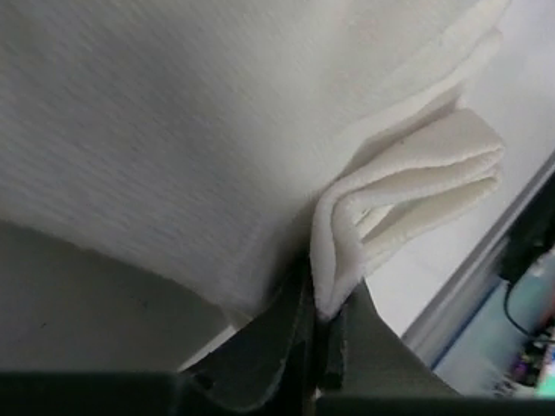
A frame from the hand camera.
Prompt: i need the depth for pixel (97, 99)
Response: 80 millimeters

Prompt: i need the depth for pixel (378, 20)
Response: 103 millimeters

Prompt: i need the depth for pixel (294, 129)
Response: 109 millimeters

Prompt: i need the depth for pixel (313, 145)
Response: 115 millimeters

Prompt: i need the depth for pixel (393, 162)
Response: 132 millimeters

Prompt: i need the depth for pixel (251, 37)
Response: 91 millimeters

